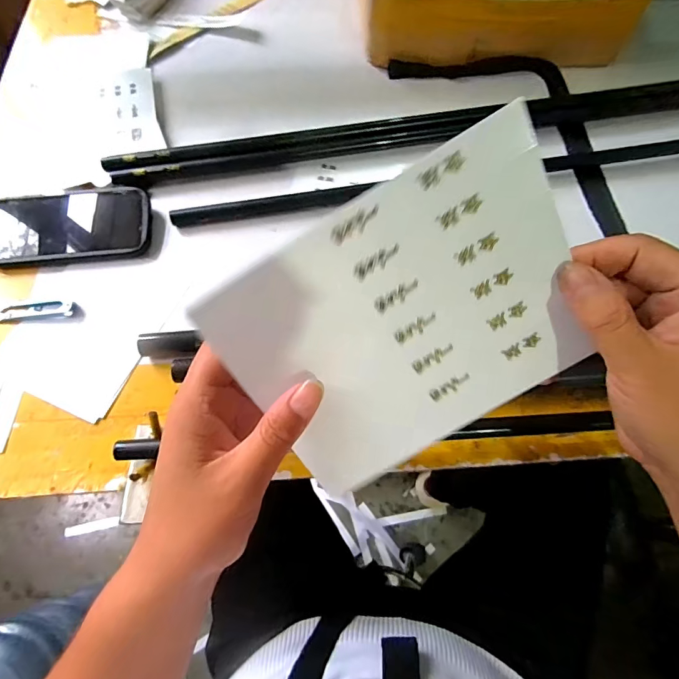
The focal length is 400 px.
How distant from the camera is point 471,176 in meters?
0.16

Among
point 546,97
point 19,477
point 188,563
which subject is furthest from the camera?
point 546,97

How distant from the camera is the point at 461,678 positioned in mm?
348

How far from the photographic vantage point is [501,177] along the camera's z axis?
16.3 cm

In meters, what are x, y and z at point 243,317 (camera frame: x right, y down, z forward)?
(-0.044, -0.010, 0.188)

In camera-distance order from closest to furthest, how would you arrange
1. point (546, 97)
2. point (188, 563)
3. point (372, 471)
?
1. point (188, 563)
2. point (372, 471)
3. point (546, 97)

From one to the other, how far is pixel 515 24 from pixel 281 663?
2.496 ft

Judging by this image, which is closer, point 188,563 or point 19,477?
point 188,563

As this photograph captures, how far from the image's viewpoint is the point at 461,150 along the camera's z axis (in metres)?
0.16

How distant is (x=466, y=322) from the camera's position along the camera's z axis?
0.19 m

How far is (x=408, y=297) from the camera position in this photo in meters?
0.19

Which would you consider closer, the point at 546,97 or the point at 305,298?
the point at 305,298

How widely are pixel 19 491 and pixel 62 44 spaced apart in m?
0.57

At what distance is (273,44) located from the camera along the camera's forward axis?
0.57 meters

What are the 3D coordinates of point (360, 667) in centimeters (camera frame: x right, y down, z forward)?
(1.9, 28.3, 33.8)

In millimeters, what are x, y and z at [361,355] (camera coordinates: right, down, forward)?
(11, 8, 196)

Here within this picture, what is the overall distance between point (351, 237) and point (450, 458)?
0.26 metres

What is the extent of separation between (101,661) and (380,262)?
23.9cm

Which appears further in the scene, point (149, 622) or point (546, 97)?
point (546, 97)

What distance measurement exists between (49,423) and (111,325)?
104 mm

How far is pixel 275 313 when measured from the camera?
0.19 metres

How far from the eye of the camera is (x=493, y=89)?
0.54 meters

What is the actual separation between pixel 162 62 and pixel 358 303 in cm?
55.5
